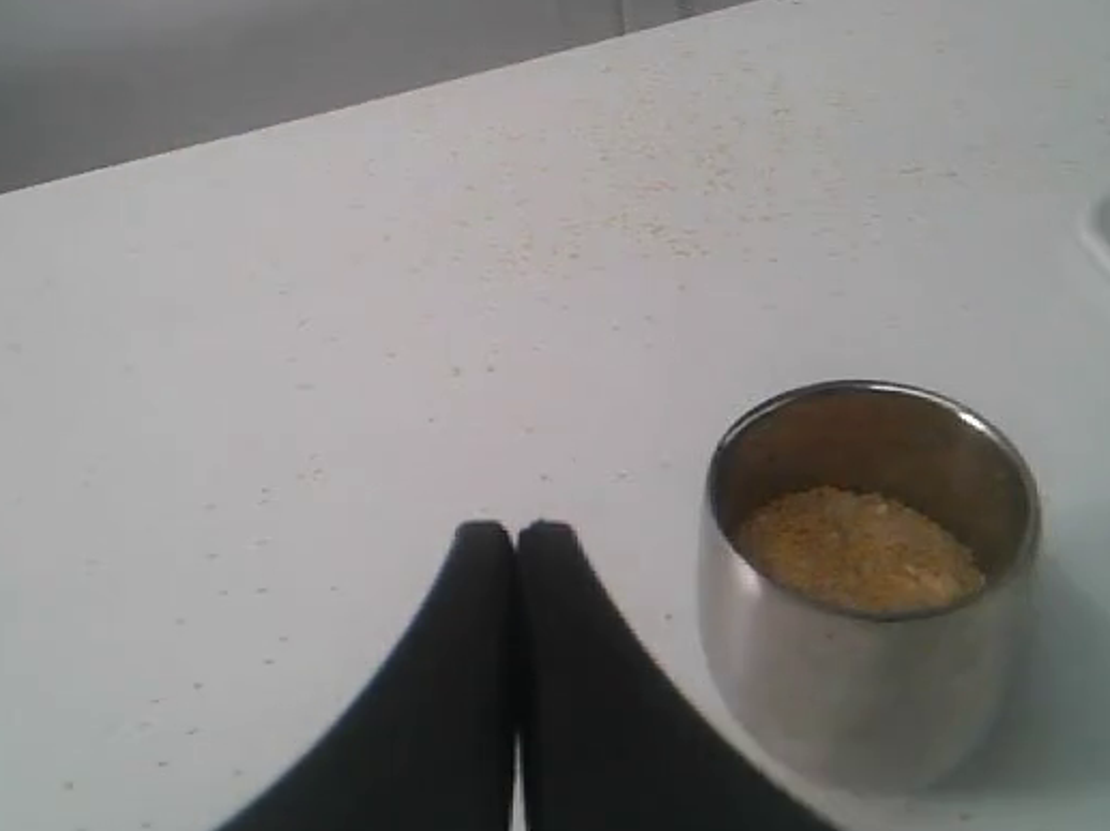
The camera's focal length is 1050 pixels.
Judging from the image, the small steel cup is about 4 inches long.
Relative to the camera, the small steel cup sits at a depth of 9 inches.
